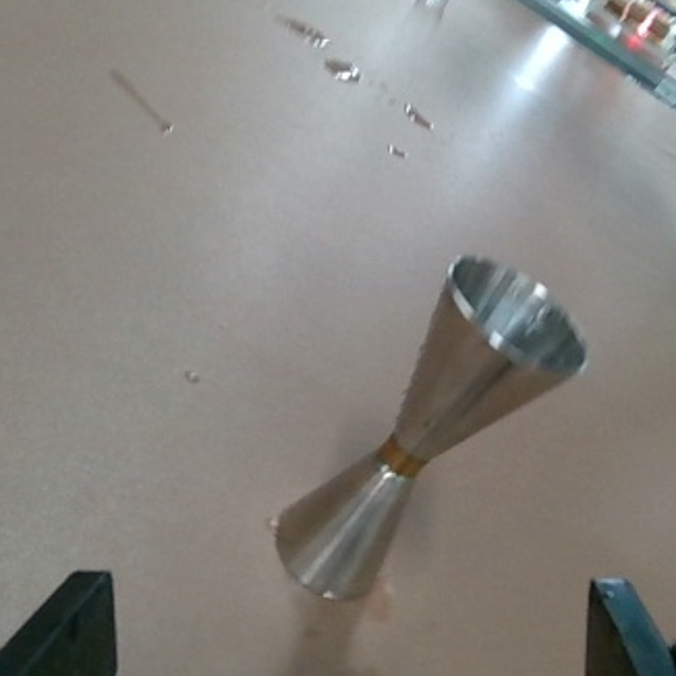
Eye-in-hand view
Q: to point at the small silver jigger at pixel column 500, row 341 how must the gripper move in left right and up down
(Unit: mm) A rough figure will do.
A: right 36 millimeters, up 51 millimeters
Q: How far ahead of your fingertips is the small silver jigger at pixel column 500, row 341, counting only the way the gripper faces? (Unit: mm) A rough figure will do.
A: ~54 millimeters
